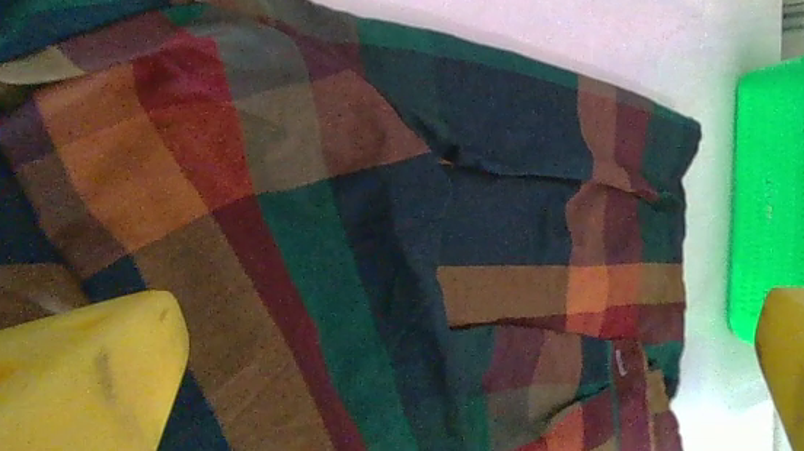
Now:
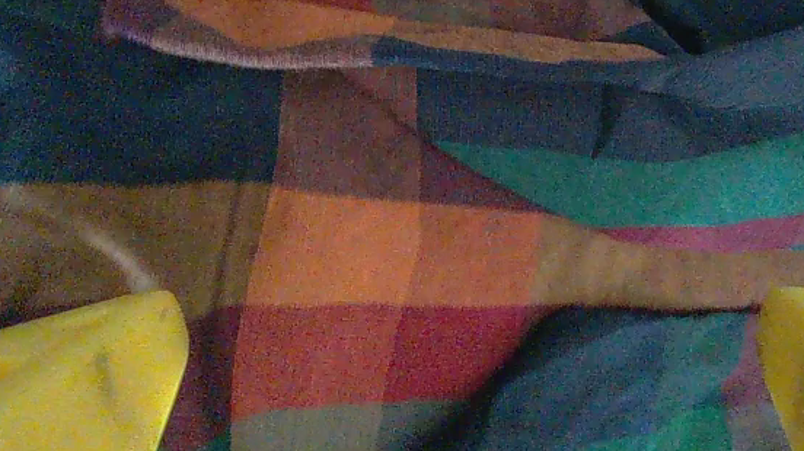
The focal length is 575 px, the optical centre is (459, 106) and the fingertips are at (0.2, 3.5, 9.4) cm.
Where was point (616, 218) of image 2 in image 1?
[414, 262]
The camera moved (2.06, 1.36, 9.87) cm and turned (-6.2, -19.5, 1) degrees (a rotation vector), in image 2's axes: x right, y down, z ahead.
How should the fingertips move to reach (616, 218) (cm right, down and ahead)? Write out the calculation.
In image 1: (414, 262)
Lens distortion: too large to triangulate
Depth by eye ≈ 20.8 cm
Right of the camera = (x - centre x) · depth / focal length = (616 - 459) · 20.8 / 575 = 5.7 cm
Down from the camera = (y - centre y) · depth / focal length = (218 - 106) · 20.8 / 575 = 4.1 cm
Offset = (right, down, depth) - fingertips = (5.7, 4.1, 20.8) - (0.2, 3.5, 9.4) = (5.5, 0.6, 11.4) cm
Would the fingertips close on that exact spot? no
